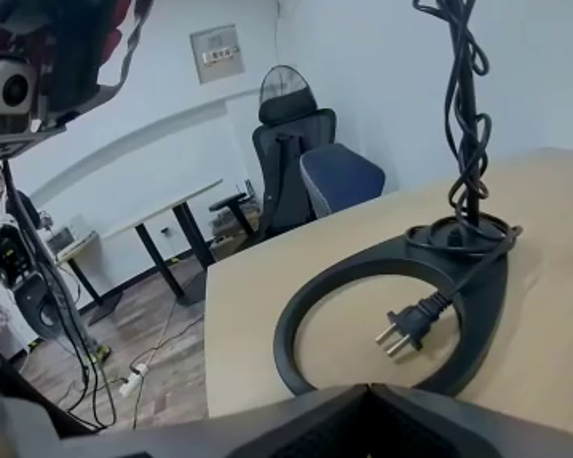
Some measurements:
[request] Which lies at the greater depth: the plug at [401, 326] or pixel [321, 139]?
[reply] Pixel [321, 139].
